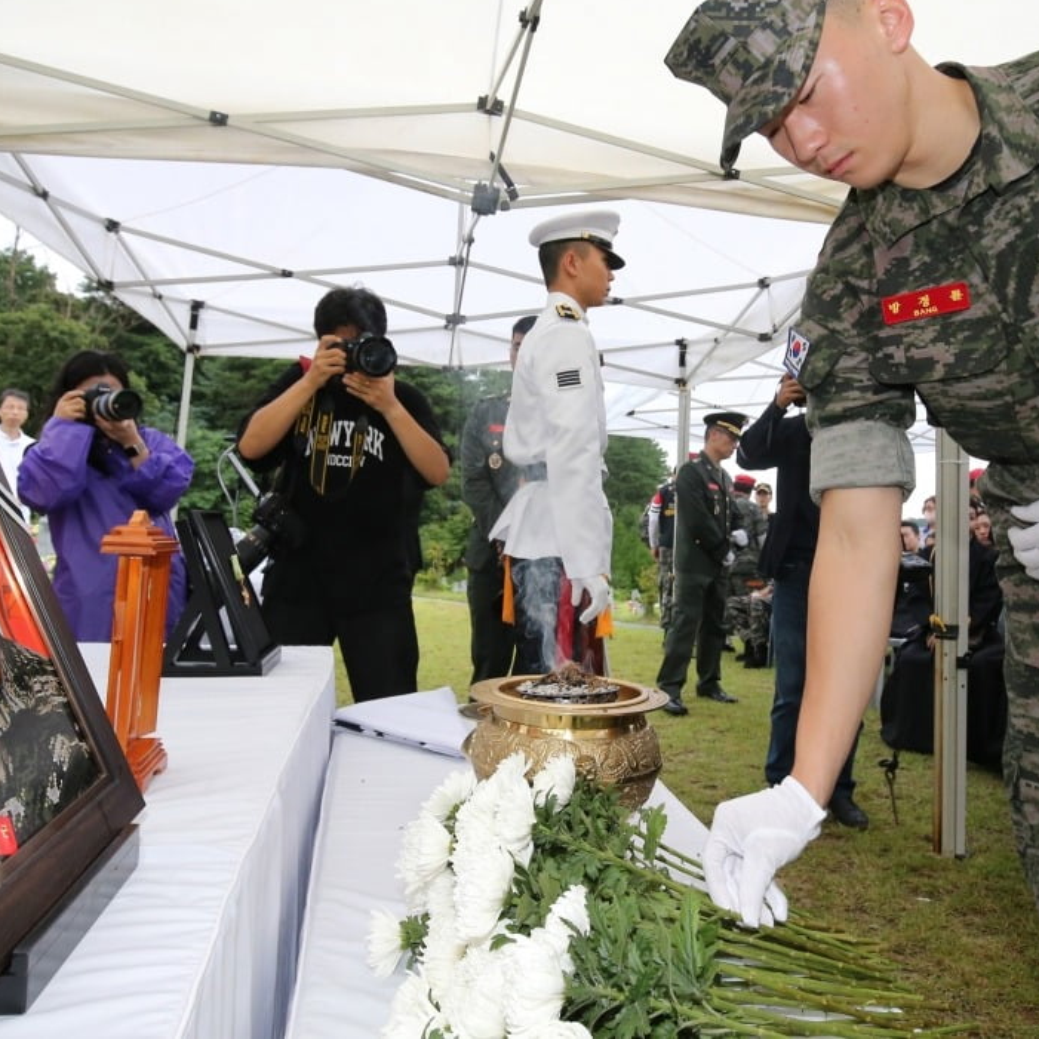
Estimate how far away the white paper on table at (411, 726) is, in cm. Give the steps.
Opposite edges: (337, 710), (465, 743)
Physical size ≈ 31.7 cm
Size in pixels = √((465 − 337)² + (743 − 710)²) = 132 px
Focal length ≈ 920 px
Depth = focal length × physical size / size in pixels = 920 × 31.7 / 132 = 220.9 cm
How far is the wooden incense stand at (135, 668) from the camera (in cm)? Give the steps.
Opposite edges: (140, 511), (140, 789)
Physical size ≈ 36.5 cm
Size in pixels = 789 − 511 = 278 px
Depth = focal length × physical size / size in pixels = 920 × 36.5 / 278 = 120.8 cm
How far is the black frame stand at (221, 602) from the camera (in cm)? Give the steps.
Opposite edges: (219, 512), (219, 676)
Physical size ≈ 37.1 cm
Size in pixels = 676 − 512 = 164 px
Depth = focal length × physical size / size in pixels = 920 × 37.1 / 164 = 208.1 cm
